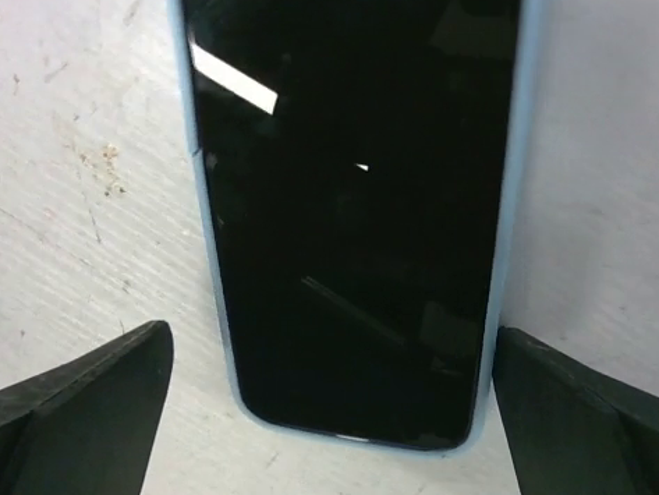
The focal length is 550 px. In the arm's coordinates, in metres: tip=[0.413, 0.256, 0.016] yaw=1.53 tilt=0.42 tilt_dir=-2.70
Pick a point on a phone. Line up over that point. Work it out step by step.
Phone: at (355, 70)
Going straight down, the gripper lands at: (331, 336)
Gap right in the image ≈ 0.005 m
Gap up in the image ≈ 0.069 m
Image right, in the arm's axes = (cos(yaw), sin(yaw)) = (cos(1.53), sin(1.53)) = (0.041, 0.999)
Image up, in the arm's axes = (-sin(yaw), cos(yaw)) = (-0.999, 0.041)
Move = gap right * image right + gap up * image up = 0.005 * (0.041, 0.999) + 0.069 * (-0.999, 0.041) = (-0.069, 0.008) m
Goal = tip + move = (0.413, 0.256) + (-0.069, 0.008) = (0.344, 0.264) m
Length of the move = sqrt((-0.069)^2 + 0.008^2) = 0.069 m
Already lined up (within 0.02 m)? 0.069 >= 0.02, so no
